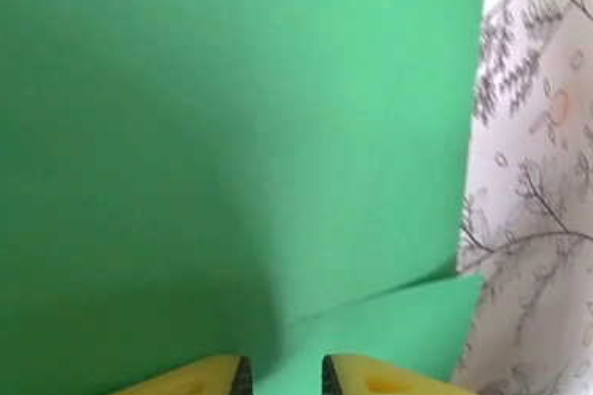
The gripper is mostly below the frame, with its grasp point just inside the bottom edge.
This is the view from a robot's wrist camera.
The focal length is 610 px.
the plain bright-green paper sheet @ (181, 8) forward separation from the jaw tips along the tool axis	0.7 cm.
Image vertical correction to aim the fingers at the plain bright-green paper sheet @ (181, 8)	Up.
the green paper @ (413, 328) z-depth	12.1 cm.
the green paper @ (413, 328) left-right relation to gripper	Right.
